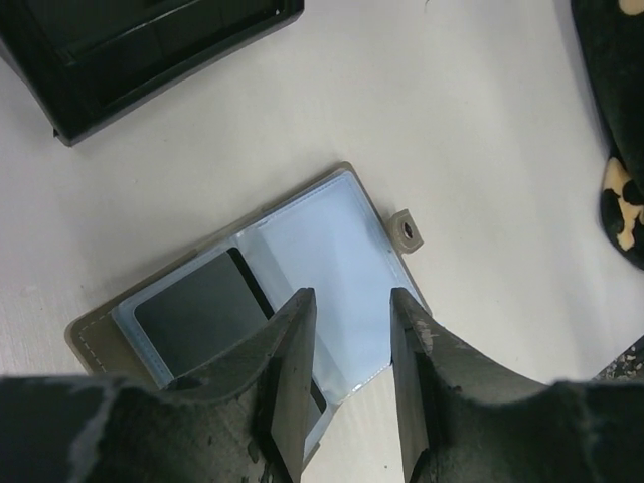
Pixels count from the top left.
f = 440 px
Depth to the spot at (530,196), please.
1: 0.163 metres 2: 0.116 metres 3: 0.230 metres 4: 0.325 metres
4
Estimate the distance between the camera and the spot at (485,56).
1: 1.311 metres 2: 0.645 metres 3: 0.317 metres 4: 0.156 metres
3
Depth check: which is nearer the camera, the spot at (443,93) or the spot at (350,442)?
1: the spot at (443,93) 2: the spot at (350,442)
2
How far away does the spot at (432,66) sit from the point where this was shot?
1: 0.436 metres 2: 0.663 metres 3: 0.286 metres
3
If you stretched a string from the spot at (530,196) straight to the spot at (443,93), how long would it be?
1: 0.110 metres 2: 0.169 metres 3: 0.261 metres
1
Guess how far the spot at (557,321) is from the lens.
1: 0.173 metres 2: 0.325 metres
2
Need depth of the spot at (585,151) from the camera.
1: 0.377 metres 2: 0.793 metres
1
